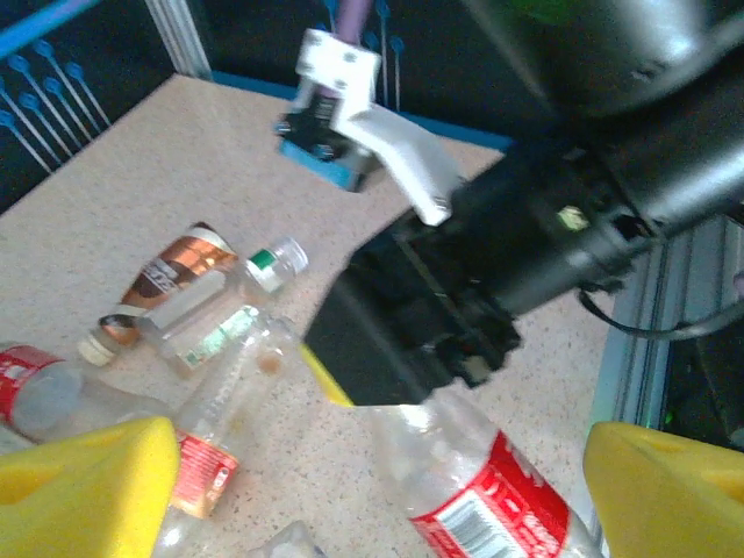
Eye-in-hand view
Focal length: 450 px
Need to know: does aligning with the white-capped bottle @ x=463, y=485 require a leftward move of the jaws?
no
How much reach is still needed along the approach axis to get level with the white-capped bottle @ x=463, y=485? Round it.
6 centimetres
